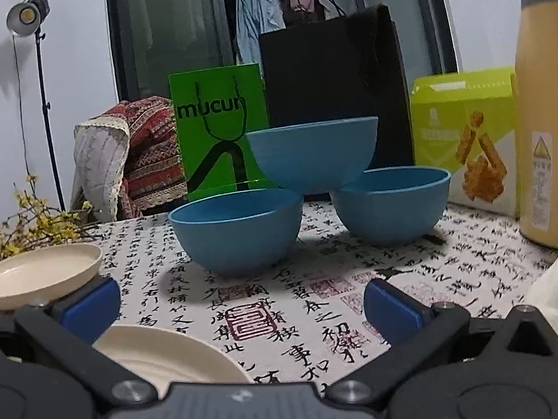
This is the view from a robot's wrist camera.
Moving the plate located at (48, 273) toward the bowl located at (313, 157): is that a move to the left or to the right in this view?
right
To get to the green bag located at (218, 105), must the plate located at (48, 273) move right or left in the picture?
right
For the patterned cloth located at (293, 323) to reach the green bag located at (218, 105), which depth direction relative to the camera is needed: farther or closer?
farther
Tell me whether the green bag located at (218, 105) has to head closer to the camera or farther from the camera to reach the bowl located at (313, 157).
closer
Would a person carrying the patterned cloth located at (293, 323) over to the plate located at (48, 273) have to move it toward the right or the left side of the photo?
left
Tell me whether the patterned cloth located at (293, 323) has to head closer to the camera or farther from the camera to reach the plate located at (48, 273).
farther
If the bowl located at (313, 157) were slid to the patterned cloth located at (293, 323), which way would it move in the image, down or up?
down
